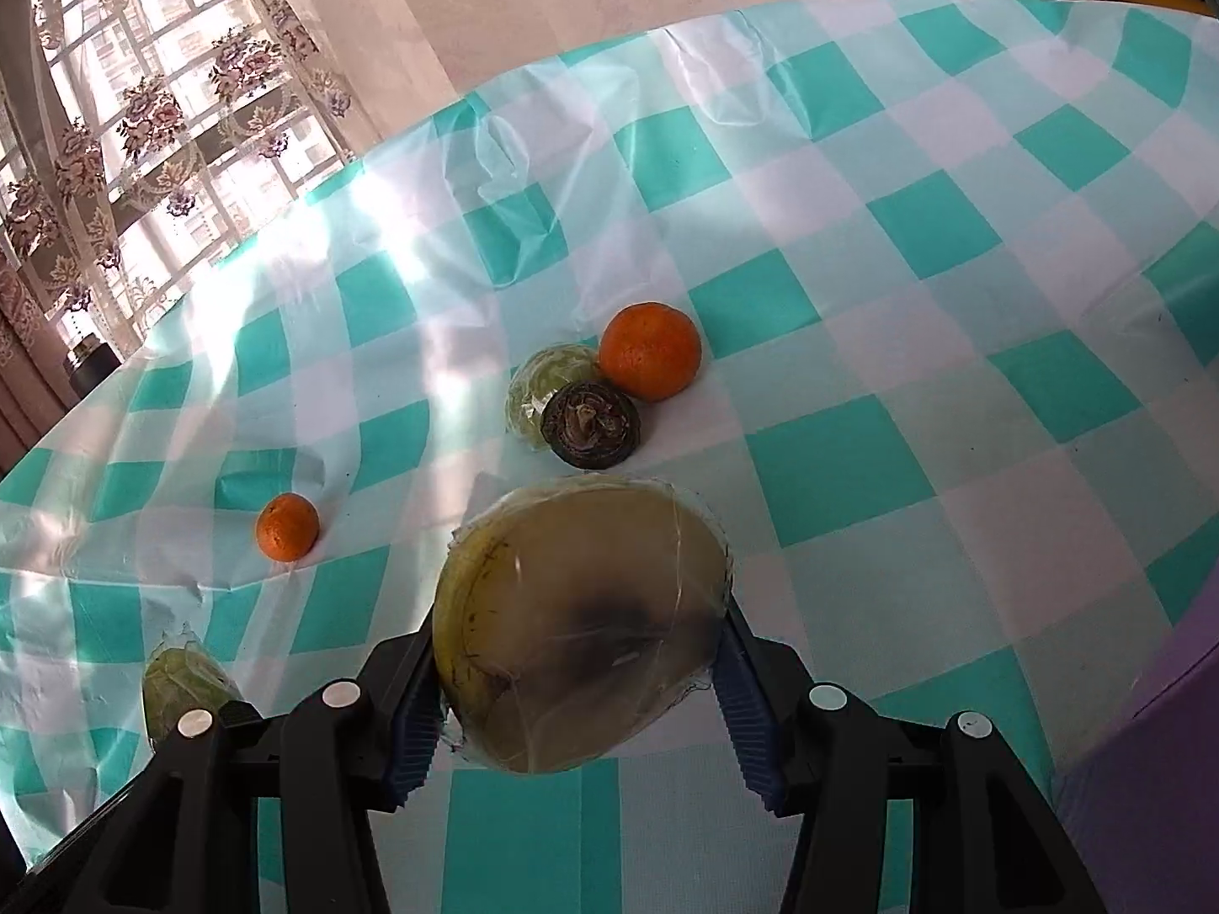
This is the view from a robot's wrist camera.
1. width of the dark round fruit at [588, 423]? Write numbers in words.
Four centimetres.
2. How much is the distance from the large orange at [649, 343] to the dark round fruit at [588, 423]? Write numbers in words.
Four centimetres.
